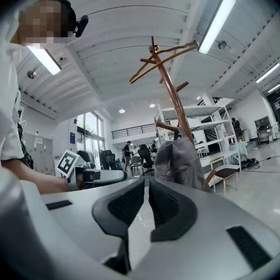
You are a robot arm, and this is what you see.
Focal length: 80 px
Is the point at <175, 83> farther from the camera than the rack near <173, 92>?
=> yes
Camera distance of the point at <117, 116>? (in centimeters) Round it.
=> Estimated at 659 cm.
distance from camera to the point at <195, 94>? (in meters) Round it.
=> 2.21 m or so.
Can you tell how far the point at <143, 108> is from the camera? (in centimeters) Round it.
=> It's 632 cm away.
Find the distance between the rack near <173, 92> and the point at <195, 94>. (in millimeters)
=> Approximately 2936 mm.
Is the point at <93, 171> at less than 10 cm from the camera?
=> no
